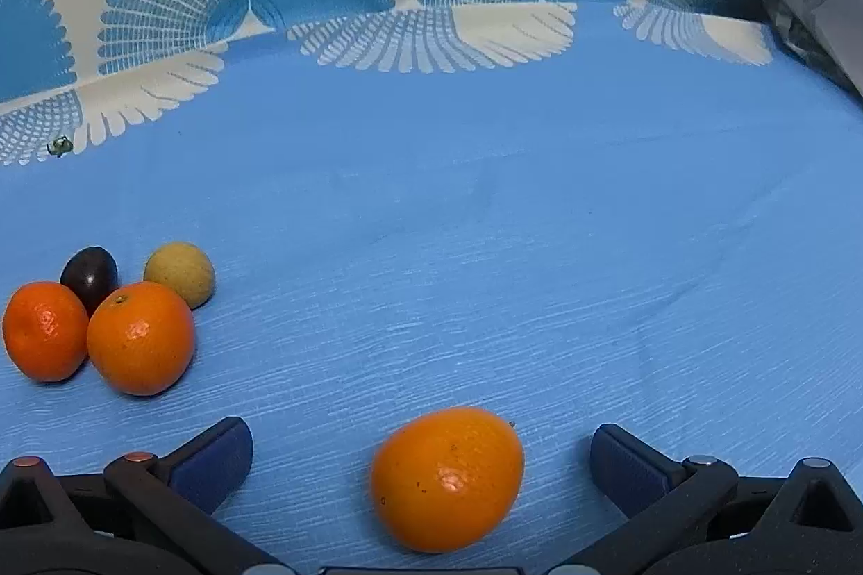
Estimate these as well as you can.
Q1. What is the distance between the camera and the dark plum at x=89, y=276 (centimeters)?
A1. Close to 17.8 cm.

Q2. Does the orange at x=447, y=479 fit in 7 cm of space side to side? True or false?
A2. true

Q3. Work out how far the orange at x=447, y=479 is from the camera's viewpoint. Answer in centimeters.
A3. About 11.3 cm from the camera.

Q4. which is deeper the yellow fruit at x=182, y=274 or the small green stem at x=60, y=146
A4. The farther one is the small green stem.

